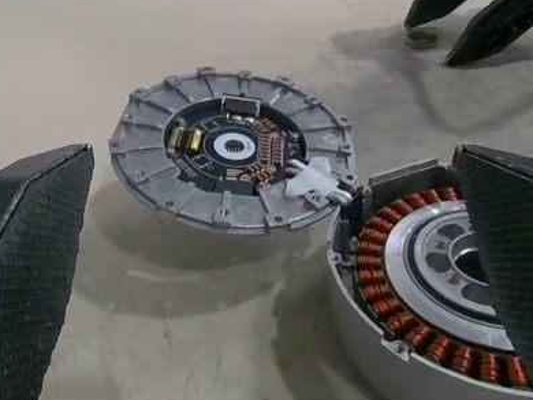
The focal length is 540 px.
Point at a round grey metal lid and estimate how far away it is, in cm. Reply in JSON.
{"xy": [209, 145], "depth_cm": 19.3}
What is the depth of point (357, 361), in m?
0.151
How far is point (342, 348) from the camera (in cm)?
16.0
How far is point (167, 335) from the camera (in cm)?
17.2
